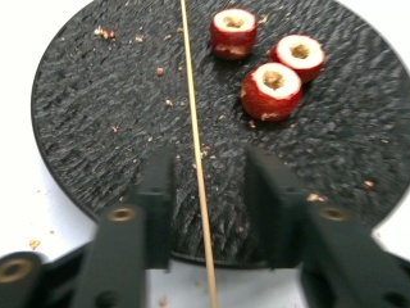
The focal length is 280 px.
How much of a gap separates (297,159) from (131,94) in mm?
97

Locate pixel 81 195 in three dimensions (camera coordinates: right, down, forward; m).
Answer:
(-0.052, 0.018, 0.113)

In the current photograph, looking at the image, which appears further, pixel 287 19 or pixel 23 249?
pixel 287 19

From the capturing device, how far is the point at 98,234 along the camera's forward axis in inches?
2.34

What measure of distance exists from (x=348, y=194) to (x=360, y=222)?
6.7 cm

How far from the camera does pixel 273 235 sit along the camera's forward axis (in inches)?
3.10

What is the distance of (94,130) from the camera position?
0.451ft

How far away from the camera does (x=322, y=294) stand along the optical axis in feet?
0.217

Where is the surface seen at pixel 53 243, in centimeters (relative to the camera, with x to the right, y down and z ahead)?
(-7.1, 4.2, 12.4)

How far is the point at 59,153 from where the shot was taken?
0.123m

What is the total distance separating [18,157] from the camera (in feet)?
0.470

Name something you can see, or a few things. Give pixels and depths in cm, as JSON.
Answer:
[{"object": "black plate", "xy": [82, 116], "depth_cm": 14.0}, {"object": "thin wooden skewer", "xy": [193, 128], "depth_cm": 14.9}]

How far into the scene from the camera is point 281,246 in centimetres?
7.7

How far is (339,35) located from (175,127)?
12.5 cm

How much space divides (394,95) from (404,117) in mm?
15

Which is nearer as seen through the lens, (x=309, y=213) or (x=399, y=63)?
(x=309, y=213)

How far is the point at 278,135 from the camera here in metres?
0.153

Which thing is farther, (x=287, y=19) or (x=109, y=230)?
(x=287, y=19)
